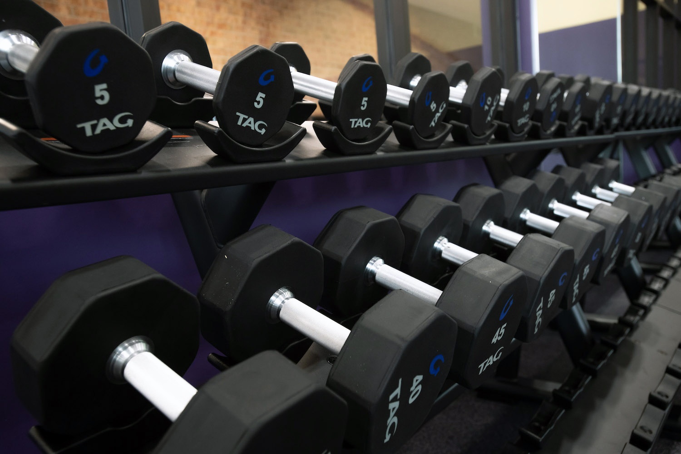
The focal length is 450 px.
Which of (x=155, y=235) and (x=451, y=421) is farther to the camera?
(x=451, y=421)

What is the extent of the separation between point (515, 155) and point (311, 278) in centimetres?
104

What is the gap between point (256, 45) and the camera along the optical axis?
1.78 ft

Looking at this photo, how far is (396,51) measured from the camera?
5.45 ft

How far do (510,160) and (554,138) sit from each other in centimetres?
14

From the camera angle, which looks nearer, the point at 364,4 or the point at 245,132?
the point at 245,132

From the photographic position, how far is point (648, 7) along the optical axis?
3.99m

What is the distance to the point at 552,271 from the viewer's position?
2.52 feet

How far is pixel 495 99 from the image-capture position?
105 centimetres

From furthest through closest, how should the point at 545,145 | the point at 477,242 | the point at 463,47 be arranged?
the point at 463,47, the point at 545,145, the point at 477,242

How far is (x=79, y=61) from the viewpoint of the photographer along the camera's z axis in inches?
15.4

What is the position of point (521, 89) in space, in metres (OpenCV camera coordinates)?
(0.46, -0.35, 1.14)

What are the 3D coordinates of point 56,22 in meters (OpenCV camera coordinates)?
(-0.36, -0.26, 0.58)

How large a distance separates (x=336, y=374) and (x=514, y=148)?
0.89 meters

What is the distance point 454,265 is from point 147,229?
623mm

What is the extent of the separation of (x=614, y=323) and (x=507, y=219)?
46 cm

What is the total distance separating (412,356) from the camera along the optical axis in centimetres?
48

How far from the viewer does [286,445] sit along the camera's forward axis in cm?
36

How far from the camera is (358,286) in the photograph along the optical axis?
76cm

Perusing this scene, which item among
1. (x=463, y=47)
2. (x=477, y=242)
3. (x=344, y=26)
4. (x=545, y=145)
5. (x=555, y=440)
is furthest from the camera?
(x=344, y=26)

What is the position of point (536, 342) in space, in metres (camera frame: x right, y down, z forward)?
(0.74, 0.44, 1.72)

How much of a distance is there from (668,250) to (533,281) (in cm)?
244

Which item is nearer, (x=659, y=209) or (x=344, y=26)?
(x=659, y=209)
